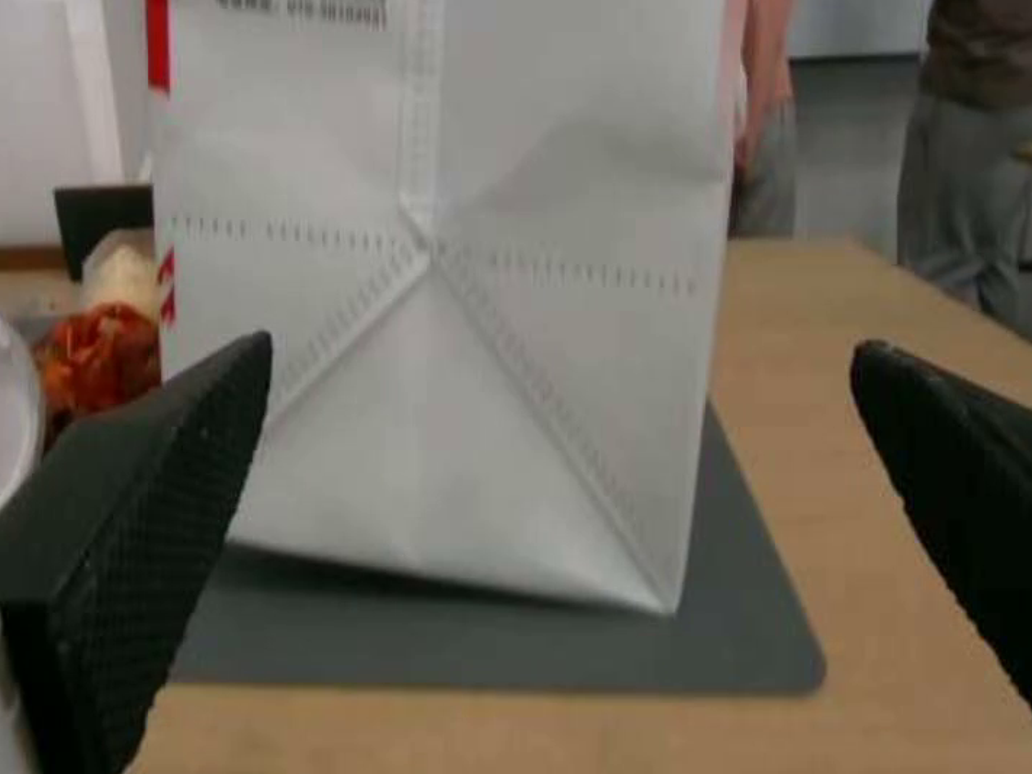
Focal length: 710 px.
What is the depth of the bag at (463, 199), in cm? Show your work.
Physical span: about 18.6 cm
Endpoints: (153, 190), (724, 208)
Apparent span = sqrt((724 - 153)^2 + (208 - 190)^2) = 571 px
Depth = focal length * physical span / apparent span = 710 * 18.6 / 571 = 23.1 cm
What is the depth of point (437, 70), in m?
0.221
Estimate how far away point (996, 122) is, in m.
1.570
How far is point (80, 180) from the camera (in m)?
0.812
